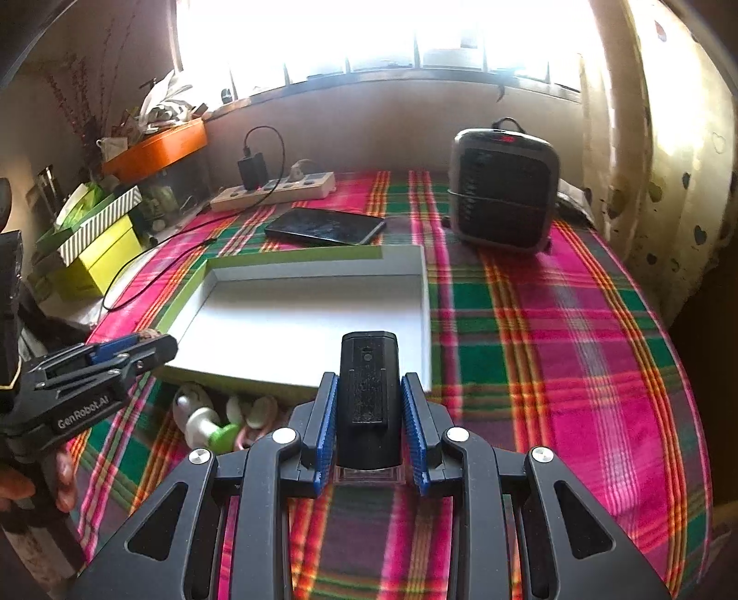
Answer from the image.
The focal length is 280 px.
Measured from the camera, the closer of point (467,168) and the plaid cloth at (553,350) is the plaid cloth at (553,350).
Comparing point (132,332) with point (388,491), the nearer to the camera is point (388,491).
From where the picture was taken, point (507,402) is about 17.2 cm away.
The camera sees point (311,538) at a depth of 12.3 cm.
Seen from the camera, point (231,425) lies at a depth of 15.3 cm.
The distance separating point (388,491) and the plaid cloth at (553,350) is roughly 16.6 cm.
